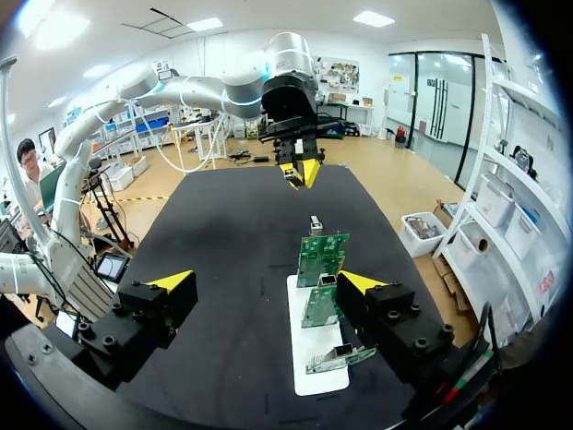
- Depth reading at the point at [115, 217]?
- Approx. 1.119 m.
- Depth reading at the point at [424, 199]?
- Approx. 1.924 m.
- Depth reading at the point at [352, 252]?
- Approx. 0.412 m.
- Depth reading at the point at [204, 135]?
- Approx. 2.874 m.
- Depth reading at the point at [184, 189]?
- Approx. 0.631 m.
- Depth reading at the point at [412, 128]?
- Approx. 3.276 m.
- What is the distance between the camera and the point at [253, 364]?
- Approx. 0.227 m.
